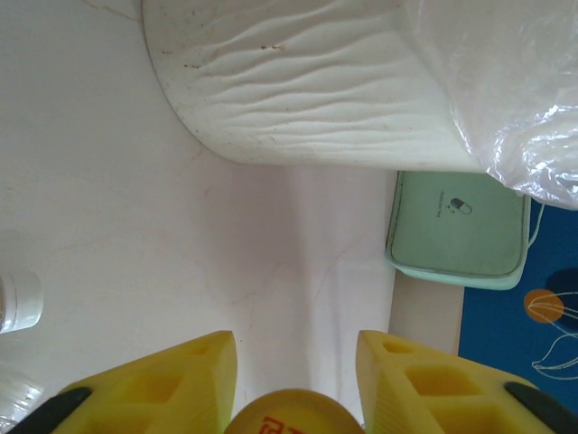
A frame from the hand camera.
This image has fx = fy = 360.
[request] What's the spatial distance between the spot at (550, 193) and the spot at (489, 21)?
a: 10.2cm b: 5.4cm
[reply] a
[request] What depth would a depth sensor at the camera report for the spot at (551, 389)?
a: 188.7cm b: 61.1cm c: 107.4cm d: 331.7cm
[reply] b
[request] Is it the spot at (561, 43) or the spot at (60, 170) that's farther from the camera?
a: the spot at (60, 170) b: the spot at (561, 43)
[reply] a
